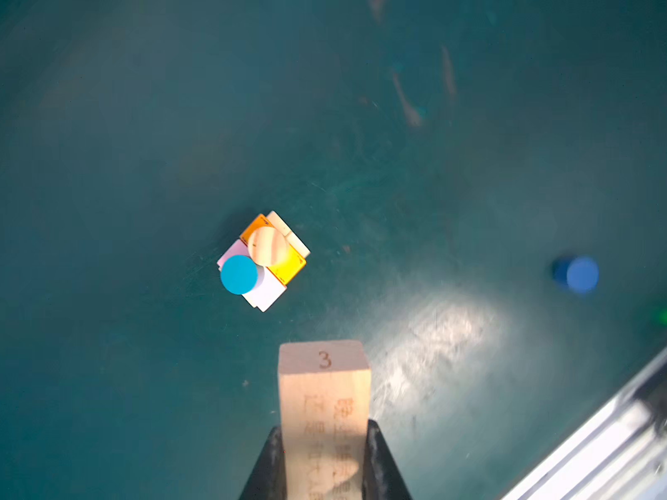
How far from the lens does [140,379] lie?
10.72 inches

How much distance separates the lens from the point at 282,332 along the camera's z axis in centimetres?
27.9

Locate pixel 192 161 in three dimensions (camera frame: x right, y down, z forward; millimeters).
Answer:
(-143, -82, 281)

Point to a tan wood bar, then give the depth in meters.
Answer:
(324, 390), 0.075 meters

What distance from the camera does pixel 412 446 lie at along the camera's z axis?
0.920 ft

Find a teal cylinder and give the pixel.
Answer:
(239, 274)

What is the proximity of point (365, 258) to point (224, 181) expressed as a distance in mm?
160

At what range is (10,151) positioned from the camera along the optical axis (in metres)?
0.275

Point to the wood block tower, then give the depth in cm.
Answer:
(263, 259), 20.9 cm

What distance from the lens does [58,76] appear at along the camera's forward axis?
0.278m

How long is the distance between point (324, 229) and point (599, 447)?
0.351m

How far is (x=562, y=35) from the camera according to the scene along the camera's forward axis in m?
0.298

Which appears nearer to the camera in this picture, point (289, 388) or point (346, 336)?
point (289, 388)

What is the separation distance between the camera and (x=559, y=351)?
0.288 metres

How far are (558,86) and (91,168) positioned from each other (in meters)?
0.470

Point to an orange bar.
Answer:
(291, 266)

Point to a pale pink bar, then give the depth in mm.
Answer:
(269, 290), 249 mm

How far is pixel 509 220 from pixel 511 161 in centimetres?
5.5

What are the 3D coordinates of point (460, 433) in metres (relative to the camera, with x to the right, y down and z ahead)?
(0.131, 0.178, 0.282)

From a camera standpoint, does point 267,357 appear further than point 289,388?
Yes

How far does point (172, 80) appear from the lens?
28.2 cm

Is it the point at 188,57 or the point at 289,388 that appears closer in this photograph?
the point at 289,388
